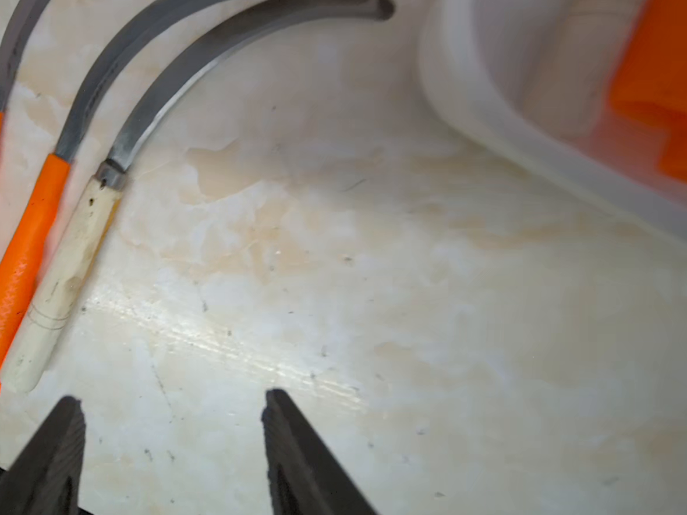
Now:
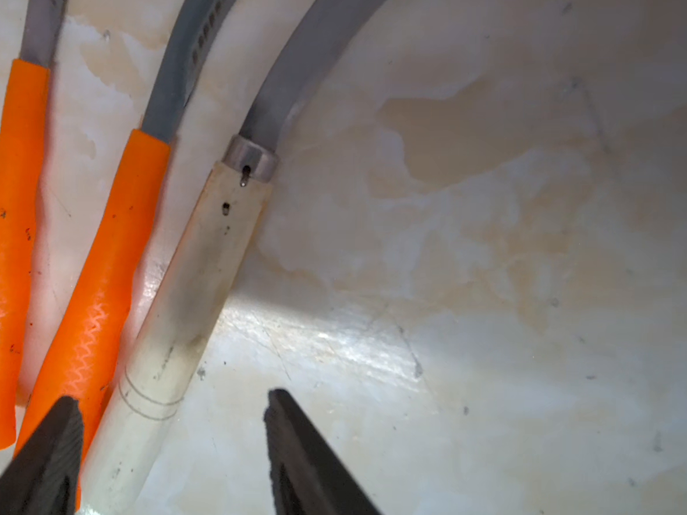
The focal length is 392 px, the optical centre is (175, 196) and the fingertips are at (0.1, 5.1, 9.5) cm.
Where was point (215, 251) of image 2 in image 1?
[84, 227]
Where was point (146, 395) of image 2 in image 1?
[41, 312]
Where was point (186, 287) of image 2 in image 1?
[68, 248]
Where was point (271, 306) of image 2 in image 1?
[125, 266]
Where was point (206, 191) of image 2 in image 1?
[84, 192]
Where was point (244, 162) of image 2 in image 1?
[103, 176]
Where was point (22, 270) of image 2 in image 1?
out of view
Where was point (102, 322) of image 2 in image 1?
[22, 270]
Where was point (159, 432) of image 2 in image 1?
[49, 337]
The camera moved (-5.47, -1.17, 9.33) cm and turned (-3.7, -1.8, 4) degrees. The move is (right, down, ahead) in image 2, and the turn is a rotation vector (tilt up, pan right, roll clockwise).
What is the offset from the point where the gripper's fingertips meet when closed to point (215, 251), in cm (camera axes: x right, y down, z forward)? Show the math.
Same point in image 1: (84, 227)
Lens distortion: small
Without the rotation = (84, 227) rotated by (3.7, 1.8, -4) degrees = (99, 207)
Disparity in x = 99 - 215 = -116 px
Pixels from centre = 99 - 175 = -76 px
Depth = (focal length × move right - pixels from centre × move ahead) / disparity = (392 × (-5.47) - (-76) × 9.33) / (-116) = (-2144.24 - (-709.08)) / (-116) = -1435.16 / (-116) = 12.4 cm
Right of the camera = (x - centre x) × depth / focal length = (215 - 175) × 12.4 / 392 = 1.3 cm
Down from the camera = (y - centre y) × depth / focal length = (251 - 196) × 12.4 / 392 = 1.7 cm
From the fingertips = (right, down, depth) - fingertips = (1.3, 1.7, 12.4) - (0.1, 5.1, 9.5) = (1.2, -3.4, 2.9) cm
Between the fingers? no
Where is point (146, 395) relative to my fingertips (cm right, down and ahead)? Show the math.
Same point in image 1: (41, 312)
Lens distortion: small
Without the rotation = (41, 312) rotated by (3.7, 1.8, -4) degrees = (64, 292)
Disparity in y = 292 - 395 = -103 px
Pixels from centre = 292 - 196 = 96 px
Depth = (focal length × move down - pixels from centre × move ahead) / disparity = (392 × (-1.17) - 96 × 9.33) / (-103) = (-458.64 - 895.68) / (-103) = -1354.32 / (-103) = 13.1 cm
Right of the camera ≈ -1.0 cm
Down from the camera ≈ 6.3 cm
From the fingertips = (right, down, depth) - fingertips = (-1.0, 6.3, 13.1) - (0.1, 5.1, 9.5) = (-1.1, 1.2, 3.6) cm
Between the fingers? no
